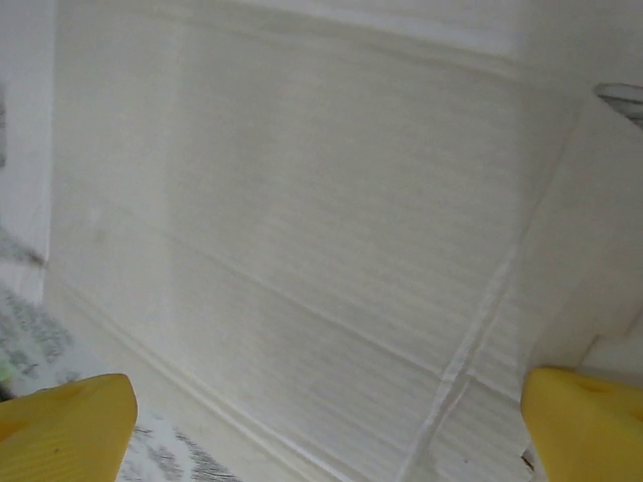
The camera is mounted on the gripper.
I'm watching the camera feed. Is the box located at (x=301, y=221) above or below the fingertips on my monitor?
above

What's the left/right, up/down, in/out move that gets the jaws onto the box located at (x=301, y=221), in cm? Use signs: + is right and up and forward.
(-0.8, 2.7, 4.1)

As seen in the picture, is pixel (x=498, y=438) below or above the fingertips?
below

